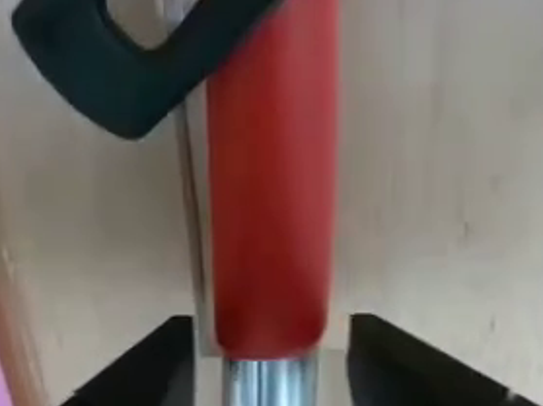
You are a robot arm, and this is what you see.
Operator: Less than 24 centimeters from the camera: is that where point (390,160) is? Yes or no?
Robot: Yes.
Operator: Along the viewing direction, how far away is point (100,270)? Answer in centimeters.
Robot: 11.9 centimeters.
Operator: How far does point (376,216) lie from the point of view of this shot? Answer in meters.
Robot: 0.118 meters.
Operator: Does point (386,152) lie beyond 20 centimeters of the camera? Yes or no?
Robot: No.
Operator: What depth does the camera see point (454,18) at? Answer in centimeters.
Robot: 10.8 centimeters.
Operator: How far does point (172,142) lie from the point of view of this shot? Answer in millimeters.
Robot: 112 millimeters.
